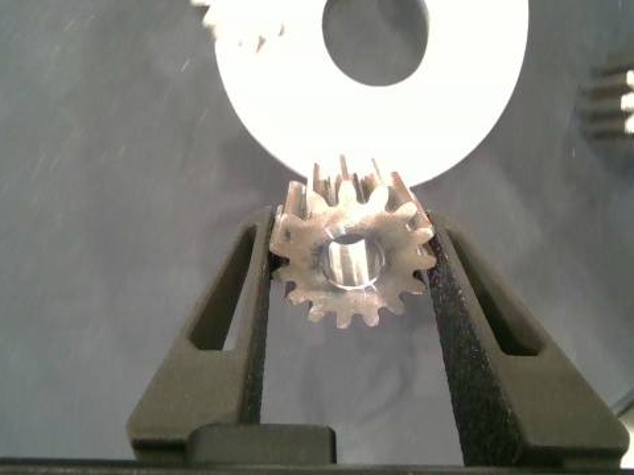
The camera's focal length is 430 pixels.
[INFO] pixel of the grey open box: not found
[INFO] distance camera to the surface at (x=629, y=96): 18.7cm
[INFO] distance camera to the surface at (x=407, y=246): 10.4cm
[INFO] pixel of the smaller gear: (x=350, y=261)
